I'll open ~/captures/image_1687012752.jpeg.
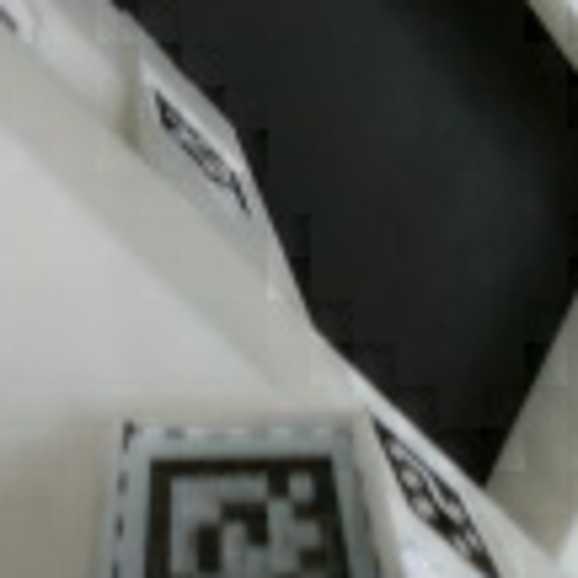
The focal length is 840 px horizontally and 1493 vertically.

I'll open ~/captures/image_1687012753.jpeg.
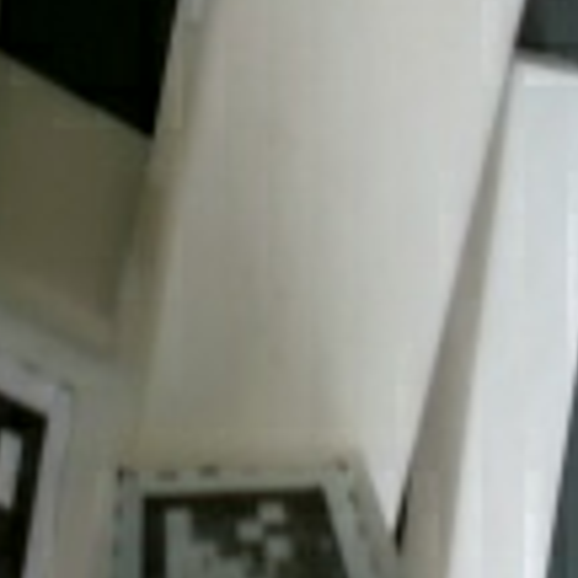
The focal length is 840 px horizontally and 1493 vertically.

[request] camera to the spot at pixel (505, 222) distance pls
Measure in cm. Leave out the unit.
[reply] 17.0
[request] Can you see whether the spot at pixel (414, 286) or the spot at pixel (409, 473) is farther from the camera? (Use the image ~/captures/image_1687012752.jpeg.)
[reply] spot at pixel (414, 286)
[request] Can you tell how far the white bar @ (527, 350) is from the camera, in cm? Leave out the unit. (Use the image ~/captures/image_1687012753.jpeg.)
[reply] 17.4
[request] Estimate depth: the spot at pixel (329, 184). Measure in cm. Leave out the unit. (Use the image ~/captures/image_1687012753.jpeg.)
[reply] 9.4
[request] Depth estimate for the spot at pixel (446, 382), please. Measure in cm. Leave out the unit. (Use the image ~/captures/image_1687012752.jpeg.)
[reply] 22.4
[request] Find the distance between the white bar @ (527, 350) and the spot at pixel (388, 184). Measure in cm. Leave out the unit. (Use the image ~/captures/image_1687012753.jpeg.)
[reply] 8.8
